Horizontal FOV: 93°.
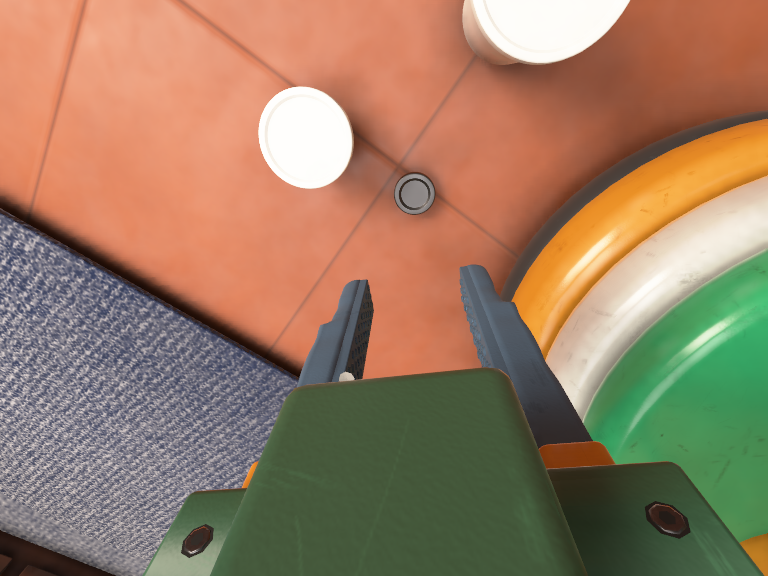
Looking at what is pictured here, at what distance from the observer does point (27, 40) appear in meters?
0.328

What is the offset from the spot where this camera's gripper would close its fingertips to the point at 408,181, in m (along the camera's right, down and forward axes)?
(0.009, -0.102, 0.181)

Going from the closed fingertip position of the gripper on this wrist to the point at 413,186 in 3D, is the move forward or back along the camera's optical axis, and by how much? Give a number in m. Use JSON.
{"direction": "forward", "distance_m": 0.184}

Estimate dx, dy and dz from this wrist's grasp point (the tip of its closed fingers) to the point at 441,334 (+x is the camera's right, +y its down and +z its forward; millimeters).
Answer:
(54, 55, 269)

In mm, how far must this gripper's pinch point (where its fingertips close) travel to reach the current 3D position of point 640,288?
164

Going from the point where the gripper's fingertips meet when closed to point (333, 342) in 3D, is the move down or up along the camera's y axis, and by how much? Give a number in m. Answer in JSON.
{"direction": "down", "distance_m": 0.017}

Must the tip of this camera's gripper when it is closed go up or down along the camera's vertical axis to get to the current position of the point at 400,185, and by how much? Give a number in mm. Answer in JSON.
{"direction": "up", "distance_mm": 99}

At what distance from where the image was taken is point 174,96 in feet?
1.120

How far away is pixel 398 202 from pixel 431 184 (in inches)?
1.41

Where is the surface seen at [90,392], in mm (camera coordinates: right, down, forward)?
(-379, 135, 472)

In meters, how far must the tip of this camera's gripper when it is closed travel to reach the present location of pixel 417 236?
0.226

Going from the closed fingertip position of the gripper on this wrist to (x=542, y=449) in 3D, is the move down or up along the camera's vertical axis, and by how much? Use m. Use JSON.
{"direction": "down", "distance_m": 0.031}

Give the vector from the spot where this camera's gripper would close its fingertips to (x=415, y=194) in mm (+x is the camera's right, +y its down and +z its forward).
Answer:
(16, -91, 187)

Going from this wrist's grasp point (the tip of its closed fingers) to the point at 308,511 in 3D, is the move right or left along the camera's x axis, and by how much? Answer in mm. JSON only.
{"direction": "left", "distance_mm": 21}

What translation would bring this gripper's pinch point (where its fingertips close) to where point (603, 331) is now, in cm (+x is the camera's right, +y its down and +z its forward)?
(13.4, 2.9, 7.9)

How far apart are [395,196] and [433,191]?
1.45 inches

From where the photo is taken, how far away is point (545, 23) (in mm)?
215

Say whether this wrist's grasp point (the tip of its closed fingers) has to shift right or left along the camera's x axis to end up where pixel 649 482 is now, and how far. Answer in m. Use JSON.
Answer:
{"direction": "right", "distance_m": 0.024}

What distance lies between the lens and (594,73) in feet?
1.034

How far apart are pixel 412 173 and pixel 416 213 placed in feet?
0.126
